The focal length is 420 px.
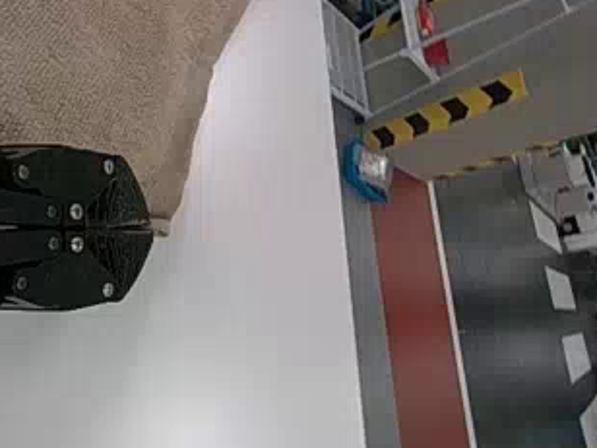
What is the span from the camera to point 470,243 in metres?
3.427

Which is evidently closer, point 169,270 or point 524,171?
point 169,270

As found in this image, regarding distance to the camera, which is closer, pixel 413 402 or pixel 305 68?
pixel 305 68

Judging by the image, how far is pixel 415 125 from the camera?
2.122 meters

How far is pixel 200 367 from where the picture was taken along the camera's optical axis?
0.780 ft

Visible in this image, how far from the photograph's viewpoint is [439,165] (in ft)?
8.493

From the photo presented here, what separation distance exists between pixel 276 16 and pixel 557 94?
1943 millimetres

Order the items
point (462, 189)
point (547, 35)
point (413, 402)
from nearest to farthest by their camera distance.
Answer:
point (547, 35) < point (413, 402) < point (462, 189)

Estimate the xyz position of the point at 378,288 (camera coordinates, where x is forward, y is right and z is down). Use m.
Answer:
(2.161, 0.410, 0.328)

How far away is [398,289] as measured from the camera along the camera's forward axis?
2.314 m

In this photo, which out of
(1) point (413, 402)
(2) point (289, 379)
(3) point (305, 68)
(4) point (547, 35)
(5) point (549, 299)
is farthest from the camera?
(5) point (549, 299)

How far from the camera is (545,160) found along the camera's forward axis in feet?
20.384

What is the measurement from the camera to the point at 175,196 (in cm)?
25.1

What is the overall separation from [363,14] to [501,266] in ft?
8.897

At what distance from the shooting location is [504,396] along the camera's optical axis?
3.250 meters

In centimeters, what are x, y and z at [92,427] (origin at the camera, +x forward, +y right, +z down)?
(18.8, -9.4, 9.3)

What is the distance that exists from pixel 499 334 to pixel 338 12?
277.8 cm

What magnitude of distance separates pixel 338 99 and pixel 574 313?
6.493 meters

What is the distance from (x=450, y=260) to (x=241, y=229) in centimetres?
295.5

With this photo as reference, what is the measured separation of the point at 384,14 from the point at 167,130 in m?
2.406

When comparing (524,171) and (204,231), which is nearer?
(204,231)

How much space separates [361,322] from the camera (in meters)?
1.974

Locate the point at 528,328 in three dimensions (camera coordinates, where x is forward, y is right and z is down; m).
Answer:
(4.253, 2.313, 1.056)
